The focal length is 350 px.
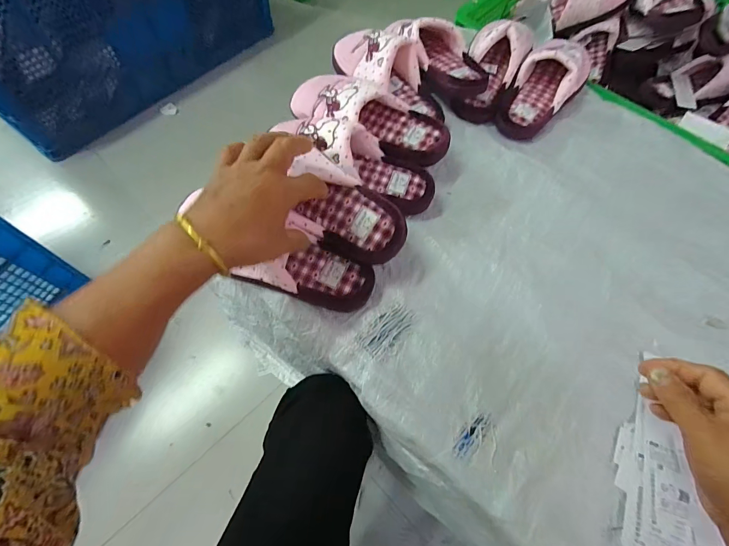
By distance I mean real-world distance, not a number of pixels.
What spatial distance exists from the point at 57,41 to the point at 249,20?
627 mm

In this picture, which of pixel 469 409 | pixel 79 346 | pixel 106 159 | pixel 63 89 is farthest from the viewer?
pixel 106 159

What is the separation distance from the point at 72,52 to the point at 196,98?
34.6 cm

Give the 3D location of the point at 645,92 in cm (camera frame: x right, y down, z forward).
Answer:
(60.2, -38.7, 74.6)

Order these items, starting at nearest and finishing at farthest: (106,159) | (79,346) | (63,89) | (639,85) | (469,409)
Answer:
(79,346), (469,409), (639,85), (63,89), (106,159)

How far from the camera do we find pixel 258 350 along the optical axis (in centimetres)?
70.0

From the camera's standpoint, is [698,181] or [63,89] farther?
[63,89]

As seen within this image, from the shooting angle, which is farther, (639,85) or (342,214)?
(639,85)

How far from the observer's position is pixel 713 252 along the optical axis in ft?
1.584

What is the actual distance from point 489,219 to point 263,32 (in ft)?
4.483

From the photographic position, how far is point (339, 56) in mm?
567

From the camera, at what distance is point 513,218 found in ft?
1.628

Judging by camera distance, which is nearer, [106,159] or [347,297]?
[347,297]

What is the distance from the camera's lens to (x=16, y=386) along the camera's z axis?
0.218 metres

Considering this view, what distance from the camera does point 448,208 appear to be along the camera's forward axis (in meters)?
0.494

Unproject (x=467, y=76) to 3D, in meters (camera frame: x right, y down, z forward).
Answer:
(0.155, -0.294, 0.521)

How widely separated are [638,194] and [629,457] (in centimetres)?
37.9

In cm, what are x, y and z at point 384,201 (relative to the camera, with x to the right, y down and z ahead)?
(2.3, -8.1, 39.4)

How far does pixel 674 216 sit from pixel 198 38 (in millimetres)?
1465

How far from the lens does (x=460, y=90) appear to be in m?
0.529

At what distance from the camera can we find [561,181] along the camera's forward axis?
0.523 metres

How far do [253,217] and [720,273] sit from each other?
602mm

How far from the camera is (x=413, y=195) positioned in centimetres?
46.3
